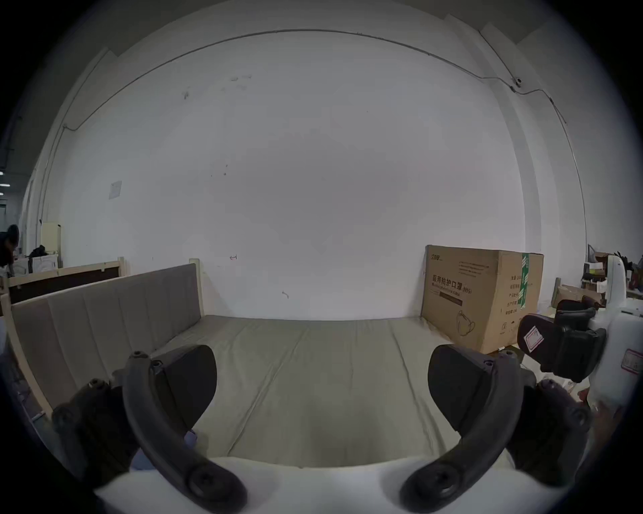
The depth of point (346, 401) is 0.480 m.
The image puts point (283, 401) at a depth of 0.470 m.
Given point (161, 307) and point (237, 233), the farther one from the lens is point (237, 233).
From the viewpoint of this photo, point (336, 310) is 1.164 m away.
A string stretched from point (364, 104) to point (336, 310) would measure 1.463 m.
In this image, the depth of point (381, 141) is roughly 1.093 m.
